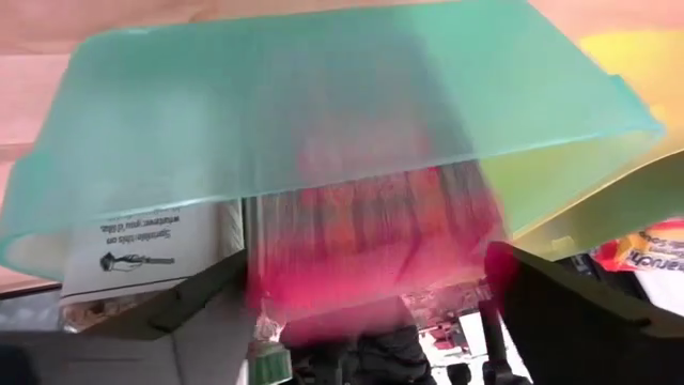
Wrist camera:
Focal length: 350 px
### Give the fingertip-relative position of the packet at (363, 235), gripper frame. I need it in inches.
0.2in to the left / 0.6in up / 0.6in back

